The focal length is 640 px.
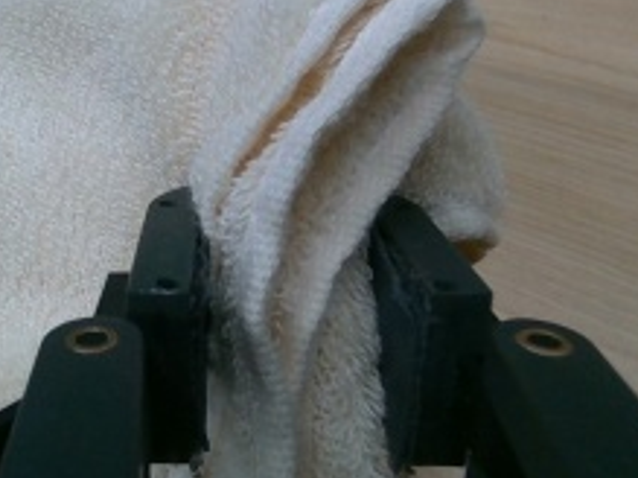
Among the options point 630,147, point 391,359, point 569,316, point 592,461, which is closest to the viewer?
point 592,461

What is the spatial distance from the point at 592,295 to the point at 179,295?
0.446 ft

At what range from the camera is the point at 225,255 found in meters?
0.079

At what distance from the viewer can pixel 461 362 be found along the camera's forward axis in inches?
3.06

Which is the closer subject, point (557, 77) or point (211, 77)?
point (211, 77)

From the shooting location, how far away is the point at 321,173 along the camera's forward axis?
3.12 inches

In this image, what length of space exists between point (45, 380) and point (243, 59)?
4.6cm

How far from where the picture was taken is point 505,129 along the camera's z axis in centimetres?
20.7

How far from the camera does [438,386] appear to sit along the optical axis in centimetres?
7.9

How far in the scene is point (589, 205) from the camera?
18.9cm

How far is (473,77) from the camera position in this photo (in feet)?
0.724

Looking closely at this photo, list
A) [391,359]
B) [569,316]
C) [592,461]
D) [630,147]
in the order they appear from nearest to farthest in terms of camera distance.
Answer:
[592,461]
[391,359]
[569,316]
[630,147]

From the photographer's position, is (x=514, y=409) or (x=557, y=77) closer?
(x=514, y=409)

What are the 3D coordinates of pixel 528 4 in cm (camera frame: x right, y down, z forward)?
(7.3, -8.4, 23.2)

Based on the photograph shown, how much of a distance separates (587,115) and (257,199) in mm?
158

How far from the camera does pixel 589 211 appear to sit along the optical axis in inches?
7.40

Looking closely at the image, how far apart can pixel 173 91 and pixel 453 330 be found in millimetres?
48

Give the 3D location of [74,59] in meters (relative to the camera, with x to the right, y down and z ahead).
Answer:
(-0.038, -0.028, 0.093)

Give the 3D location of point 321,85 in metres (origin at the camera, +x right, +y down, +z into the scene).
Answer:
(0.000, -0.019, 0.076)

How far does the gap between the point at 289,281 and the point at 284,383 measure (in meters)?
0.012

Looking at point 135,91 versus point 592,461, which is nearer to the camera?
point 592,461

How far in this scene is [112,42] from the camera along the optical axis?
0.297 ft
